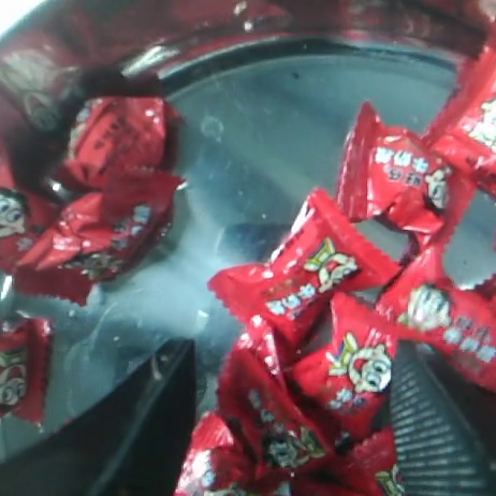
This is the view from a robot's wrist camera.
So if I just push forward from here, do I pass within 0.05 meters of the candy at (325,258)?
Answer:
Yes
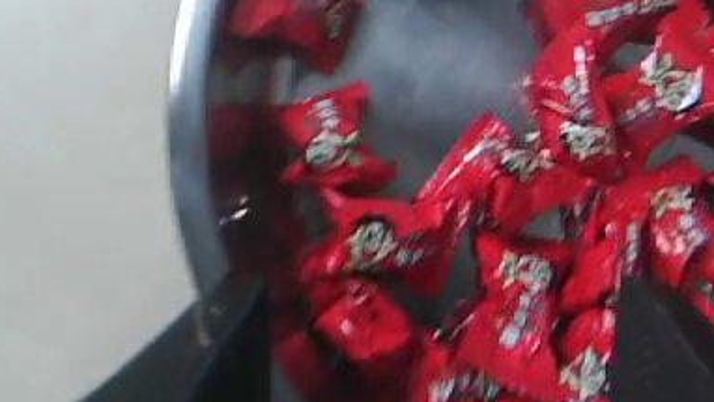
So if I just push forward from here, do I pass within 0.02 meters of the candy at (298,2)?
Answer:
No
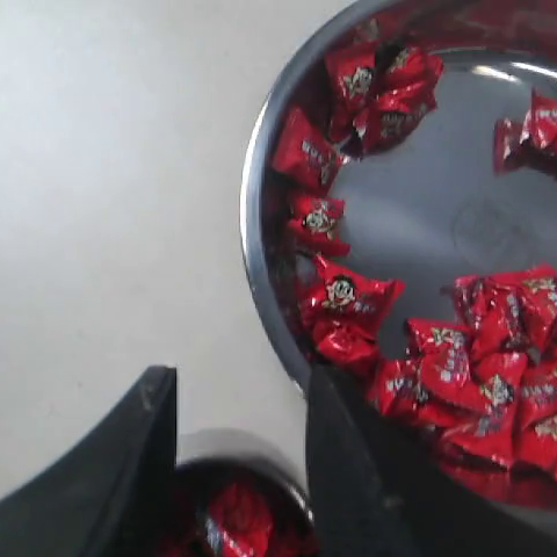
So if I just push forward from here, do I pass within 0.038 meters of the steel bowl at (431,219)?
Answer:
No
